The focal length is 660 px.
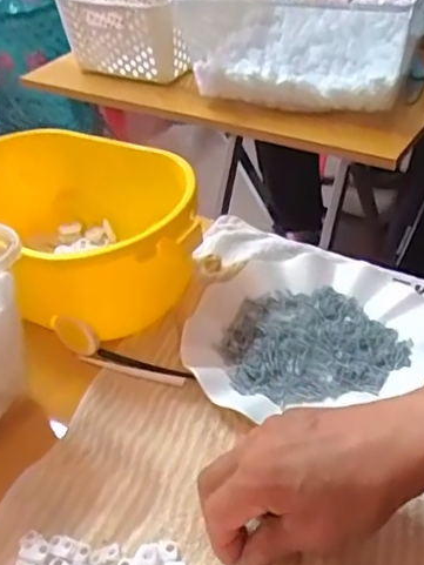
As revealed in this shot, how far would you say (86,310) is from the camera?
505 millimetres

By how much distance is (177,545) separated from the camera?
39.5 cm

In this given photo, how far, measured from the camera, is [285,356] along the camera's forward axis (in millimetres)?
495

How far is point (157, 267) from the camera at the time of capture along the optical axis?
0.488 m

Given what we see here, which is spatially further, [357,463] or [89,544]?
[89,544]

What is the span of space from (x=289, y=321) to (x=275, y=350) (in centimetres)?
3.9

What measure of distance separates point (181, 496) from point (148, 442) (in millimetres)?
49

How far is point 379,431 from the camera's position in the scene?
0.342m

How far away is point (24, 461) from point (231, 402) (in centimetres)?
24.2

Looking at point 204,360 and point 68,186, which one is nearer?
point 204,360

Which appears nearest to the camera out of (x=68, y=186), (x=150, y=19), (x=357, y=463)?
(x=357, y=463)

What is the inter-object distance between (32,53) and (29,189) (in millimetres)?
793

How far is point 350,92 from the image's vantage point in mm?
802

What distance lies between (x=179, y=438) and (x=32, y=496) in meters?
0.103

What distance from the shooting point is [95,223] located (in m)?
0.657

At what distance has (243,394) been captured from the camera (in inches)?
18.54

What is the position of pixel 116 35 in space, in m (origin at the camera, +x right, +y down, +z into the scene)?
(-0.132, -0.342, 0.936)

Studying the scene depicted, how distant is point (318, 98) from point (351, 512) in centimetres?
60.4

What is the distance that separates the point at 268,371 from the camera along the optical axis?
0.486 meters

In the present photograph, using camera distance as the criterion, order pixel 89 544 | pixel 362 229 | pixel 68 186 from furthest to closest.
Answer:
pixel 362 229, pixel 68 186, pixel 89 544

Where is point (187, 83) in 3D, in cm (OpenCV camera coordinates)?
(-3.5, -28.6, 96.7)

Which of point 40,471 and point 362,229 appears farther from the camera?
point 362,229

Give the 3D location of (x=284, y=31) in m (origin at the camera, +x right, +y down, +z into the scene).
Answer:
(0.105, -0.360, 0.958)
